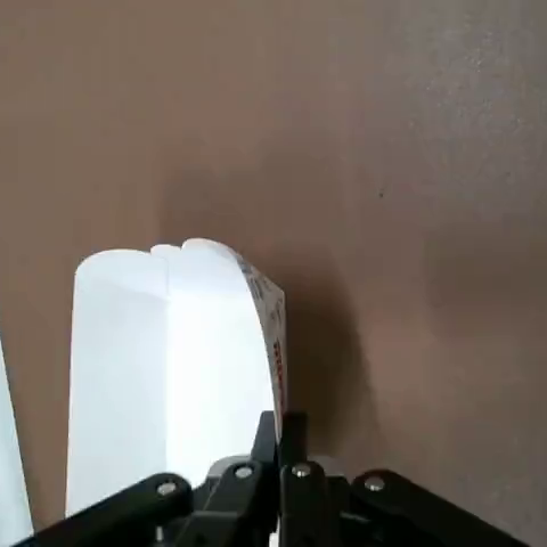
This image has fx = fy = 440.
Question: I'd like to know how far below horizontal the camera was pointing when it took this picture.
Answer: 57 deg

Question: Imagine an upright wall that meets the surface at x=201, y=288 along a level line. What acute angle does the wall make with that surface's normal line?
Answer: 31 deg

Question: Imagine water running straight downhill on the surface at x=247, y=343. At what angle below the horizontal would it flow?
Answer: 8 deg

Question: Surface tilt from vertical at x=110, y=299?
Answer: 28 deg

